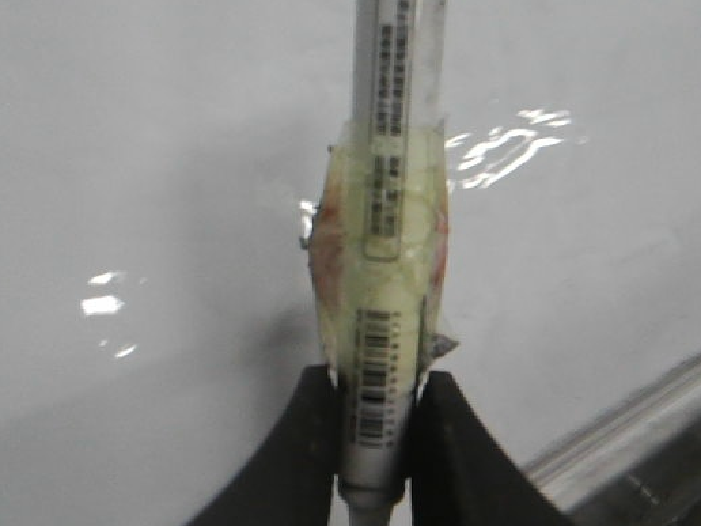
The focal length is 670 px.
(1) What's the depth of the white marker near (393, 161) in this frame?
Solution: around 8.4 centimeters
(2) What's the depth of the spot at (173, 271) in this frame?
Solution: around 14.7 centimeters
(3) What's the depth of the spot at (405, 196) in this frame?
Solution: around 8.6 centimeters
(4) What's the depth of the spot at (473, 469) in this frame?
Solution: around 8.3 centimeters
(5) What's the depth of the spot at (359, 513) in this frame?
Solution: around 10.2 centimeters
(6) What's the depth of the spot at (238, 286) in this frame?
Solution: around 15.3 centimeters
